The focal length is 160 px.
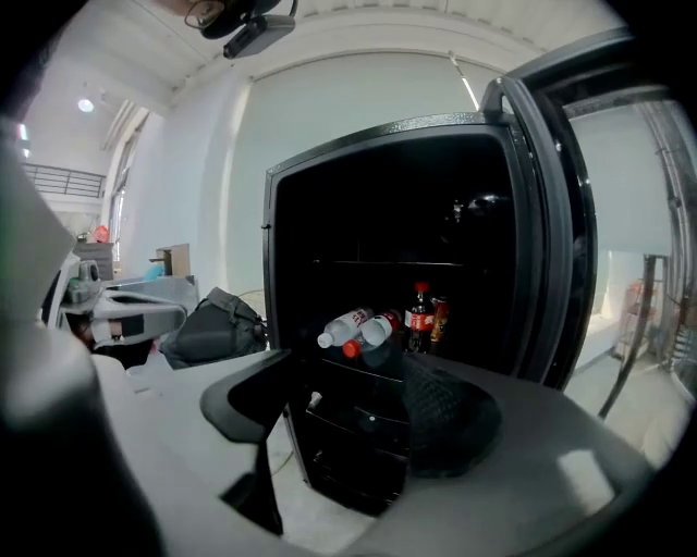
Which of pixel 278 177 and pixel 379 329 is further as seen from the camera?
pixel 379 329

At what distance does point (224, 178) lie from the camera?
3.030 feet

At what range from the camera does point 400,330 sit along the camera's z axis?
421mm

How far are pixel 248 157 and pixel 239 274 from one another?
0.829 m

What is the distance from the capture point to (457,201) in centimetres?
19.4

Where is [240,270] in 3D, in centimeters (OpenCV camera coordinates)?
(-70.5, -2.8, 99.3)

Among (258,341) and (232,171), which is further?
(232,171)

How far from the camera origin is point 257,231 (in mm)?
940

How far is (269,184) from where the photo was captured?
0.260m

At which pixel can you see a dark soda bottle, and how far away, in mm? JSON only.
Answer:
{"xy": [419, 317], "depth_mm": 314}

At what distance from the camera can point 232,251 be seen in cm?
99.3

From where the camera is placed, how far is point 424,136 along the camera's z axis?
0.471ft

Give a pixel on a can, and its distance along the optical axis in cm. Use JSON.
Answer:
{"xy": [441, 319], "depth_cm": 37.0}

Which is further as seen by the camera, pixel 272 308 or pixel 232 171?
pixel 232 171

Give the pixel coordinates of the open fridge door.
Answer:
(550,230)

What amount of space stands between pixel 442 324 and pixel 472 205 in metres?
0.307

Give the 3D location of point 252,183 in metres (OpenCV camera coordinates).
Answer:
(-0.614, -0.603, 0.916)

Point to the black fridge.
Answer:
[392,219]

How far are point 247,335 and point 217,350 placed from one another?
0.121 m

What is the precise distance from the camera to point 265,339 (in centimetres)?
56.1

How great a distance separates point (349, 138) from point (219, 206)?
118.3 cm
